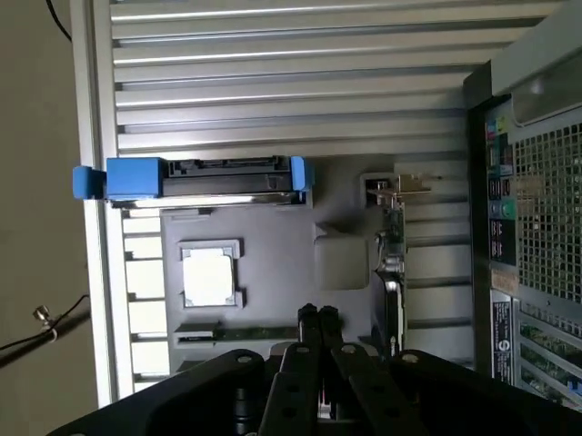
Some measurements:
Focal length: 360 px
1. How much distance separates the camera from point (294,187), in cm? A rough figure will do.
Estimated at 17 centimetres.
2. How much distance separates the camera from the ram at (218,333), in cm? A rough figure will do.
Estimated at 32 centimetres.
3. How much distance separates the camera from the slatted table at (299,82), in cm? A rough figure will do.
Estimated at 33 centimetres.
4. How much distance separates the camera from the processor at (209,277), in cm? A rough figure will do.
Estimated at 31 centimetres.
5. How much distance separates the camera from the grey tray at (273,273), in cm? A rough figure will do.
Estimated at 32 centimetres.
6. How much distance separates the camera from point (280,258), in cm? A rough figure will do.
Estimated at 32 centimetres.
